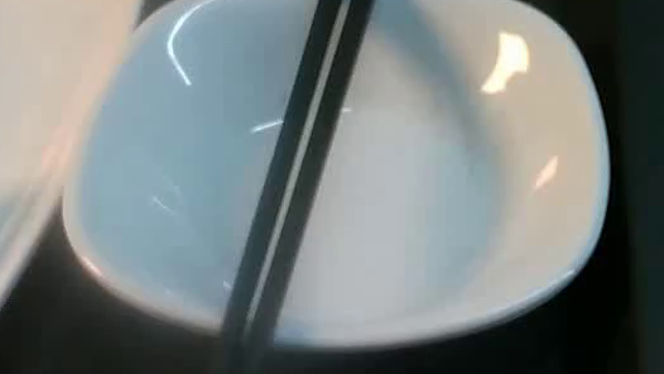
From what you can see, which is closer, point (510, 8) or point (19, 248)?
point (19, 248)

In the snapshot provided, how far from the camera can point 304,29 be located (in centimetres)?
31.6

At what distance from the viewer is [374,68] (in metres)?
0.314

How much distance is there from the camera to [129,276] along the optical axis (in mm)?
251

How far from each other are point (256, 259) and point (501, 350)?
0.060 m

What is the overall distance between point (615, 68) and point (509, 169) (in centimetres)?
4.2

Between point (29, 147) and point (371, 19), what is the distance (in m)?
0.094

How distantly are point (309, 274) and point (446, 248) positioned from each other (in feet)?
0.114

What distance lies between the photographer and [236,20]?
314 mm

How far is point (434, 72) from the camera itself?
12.23 inches

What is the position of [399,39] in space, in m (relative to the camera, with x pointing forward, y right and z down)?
(0.313, 0.018, -0.040)

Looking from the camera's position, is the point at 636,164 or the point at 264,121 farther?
the point at 264,121

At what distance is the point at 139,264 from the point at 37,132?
0.064 metres

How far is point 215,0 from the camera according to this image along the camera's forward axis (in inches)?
12.42

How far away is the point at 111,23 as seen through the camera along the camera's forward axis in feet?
1.052

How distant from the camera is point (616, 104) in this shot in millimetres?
287

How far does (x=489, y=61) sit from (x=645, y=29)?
45mm

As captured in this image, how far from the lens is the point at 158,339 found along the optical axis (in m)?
0.273

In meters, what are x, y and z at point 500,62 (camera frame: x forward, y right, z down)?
(0.303, 0.045, -0.033)

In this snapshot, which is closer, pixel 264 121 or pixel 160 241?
pixel 160 241

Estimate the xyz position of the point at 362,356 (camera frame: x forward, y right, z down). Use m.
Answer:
(0.267, 0.007, 0.039)
